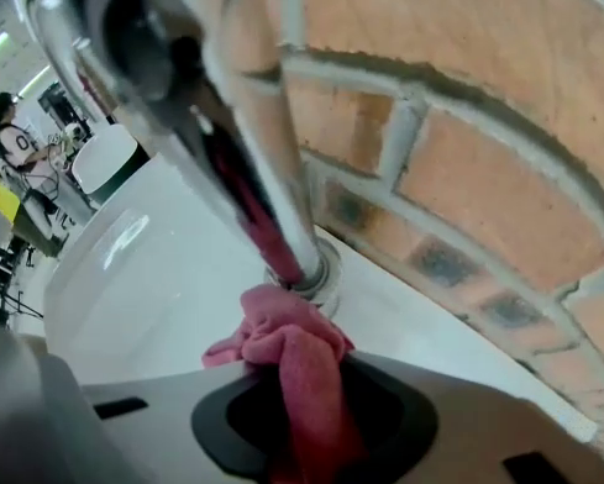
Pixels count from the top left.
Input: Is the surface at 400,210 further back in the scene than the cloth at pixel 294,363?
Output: Yes
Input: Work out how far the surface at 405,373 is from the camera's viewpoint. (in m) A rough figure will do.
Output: Depth: 0.06 meters.
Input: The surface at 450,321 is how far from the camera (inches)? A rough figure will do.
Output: About 5 inches.
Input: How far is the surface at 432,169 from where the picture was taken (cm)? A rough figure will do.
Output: Depth: 7 centimeters.
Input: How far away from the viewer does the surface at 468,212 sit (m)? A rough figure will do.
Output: That's 0.06 meters.
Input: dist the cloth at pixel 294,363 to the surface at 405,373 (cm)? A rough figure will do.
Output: Close to 5 centimeters.
